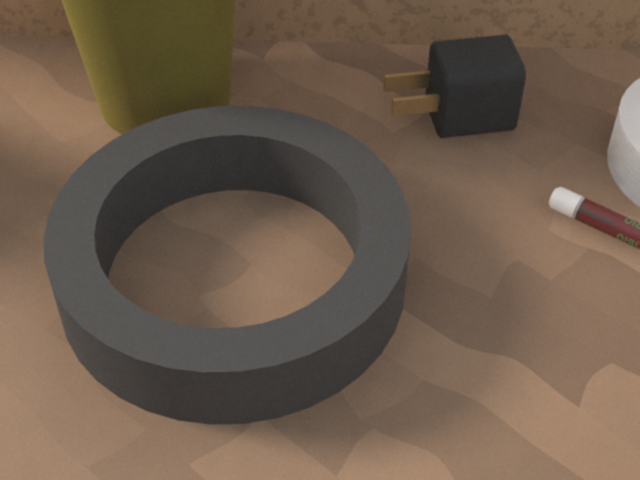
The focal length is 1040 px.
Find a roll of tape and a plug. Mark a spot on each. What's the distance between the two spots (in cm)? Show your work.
Roll of tape: pixel (234, 357), depth ≈ 26.5 cm
Plug: pixel (465, 86), depth ≈ 33.9 cm
Difference across the image ≈ 10.6 cm
Depth difference = 33.9 − 26.5 = 7.4 cm
Straight-line distance = √(difference across the image² + depth difference²) = √(10.6² + 7.4²) = 12.9 cm
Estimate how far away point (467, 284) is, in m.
0.313
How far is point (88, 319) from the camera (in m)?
0.273
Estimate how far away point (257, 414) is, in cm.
27.8
